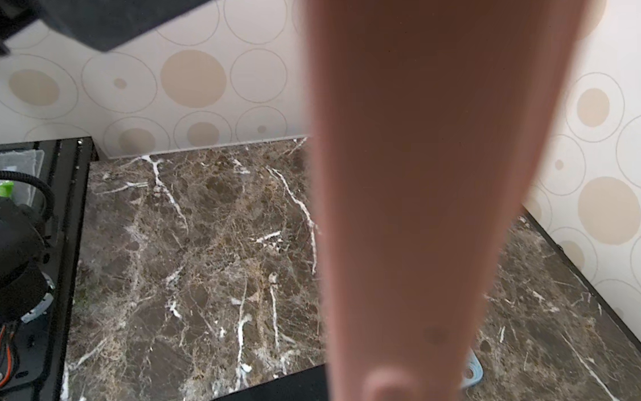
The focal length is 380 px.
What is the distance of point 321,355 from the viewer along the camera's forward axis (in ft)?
1.585

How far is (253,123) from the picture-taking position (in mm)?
809

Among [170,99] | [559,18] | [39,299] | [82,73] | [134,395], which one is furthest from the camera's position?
[170,99]

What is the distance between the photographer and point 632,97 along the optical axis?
492 mm

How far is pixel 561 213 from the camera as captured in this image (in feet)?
2.104

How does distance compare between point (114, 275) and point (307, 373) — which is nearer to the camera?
point (307, 373)

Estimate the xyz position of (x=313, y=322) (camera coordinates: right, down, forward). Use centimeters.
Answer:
(-0.4, 14.9, 51.3)

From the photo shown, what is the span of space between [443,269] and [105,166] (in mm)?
751

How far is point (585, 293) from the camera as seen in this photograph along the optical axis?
55.7 cm

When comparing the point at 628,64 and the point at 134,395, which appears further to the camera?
the point at 628,64

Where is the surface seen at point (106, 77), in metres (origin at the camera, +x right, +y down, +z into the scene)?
(-0.338, -0.189, 0.682)

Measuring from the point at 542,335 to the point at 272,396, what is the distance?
14.65 inches

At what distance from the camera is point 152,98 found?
2.374ft

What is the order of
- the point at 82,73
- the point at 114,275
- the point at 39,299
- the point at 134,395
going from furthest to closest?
the point at 82,73
the point at 114,275
the point at 39,299
the point at 134,395

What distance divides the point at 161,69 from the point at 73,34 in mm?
672

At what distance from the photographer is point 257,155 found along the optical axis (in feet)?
2.423

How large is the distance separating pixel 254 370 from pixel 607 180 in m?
0.582

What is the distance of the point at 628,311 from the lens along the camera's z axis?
1.786ft

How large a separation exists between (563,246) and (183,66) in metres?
0.744

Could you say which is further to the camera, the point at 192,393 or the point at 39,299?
the point at 39,299

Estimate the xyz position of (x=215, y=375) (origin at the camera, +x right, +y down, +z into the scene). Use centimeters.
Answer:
(-11.4, 18.5, 46.5)

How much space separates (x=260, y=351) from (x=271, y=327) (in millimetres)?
31

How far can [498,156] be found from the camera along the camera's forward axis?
3.2 cm
